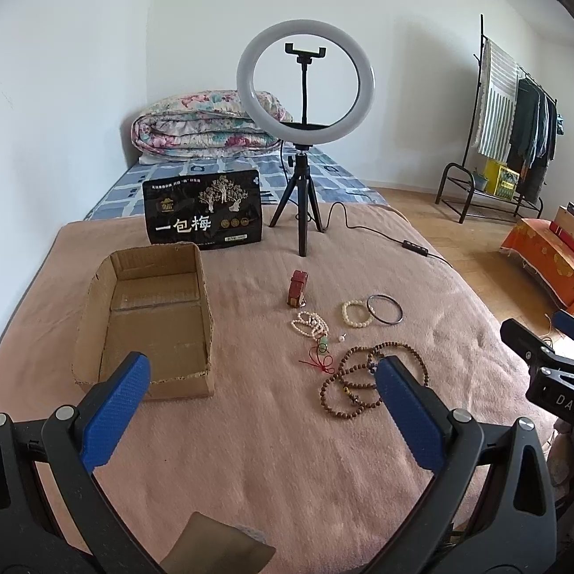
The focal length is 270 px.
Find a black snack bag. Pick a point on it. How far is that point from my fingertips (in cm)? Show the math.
Where the fingertips would meet: pixel (259, 349), depth ≈ 13.1 cm
Black snack bag: pixel (208, 210), depth ≈ 53.0 cm
Forward = object depth - fingertip depth = 53.0 - 13.1 = 39.9 cm
Right of the fingertips ≈ -10.4 cm
Down from the fingertips ≈ -17.2 cm
Straight-line distance = √(forward² + right² + down²) = √(39.9² + (-10.4)² + (-17.2)²) = 44.7 cm
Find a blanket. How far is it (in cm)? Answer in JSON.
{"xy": [203, 124], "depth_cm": 107.4}
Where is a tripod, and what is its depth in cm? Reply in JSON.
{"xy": [301, 180], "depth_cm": 52.0}
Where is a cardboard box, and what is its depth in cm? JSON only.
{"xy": [147, 296], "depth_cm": 43.3}
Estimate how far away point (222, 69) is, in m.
1.262
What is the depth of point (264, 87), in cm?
138.2
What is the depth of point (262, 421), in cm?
28.7
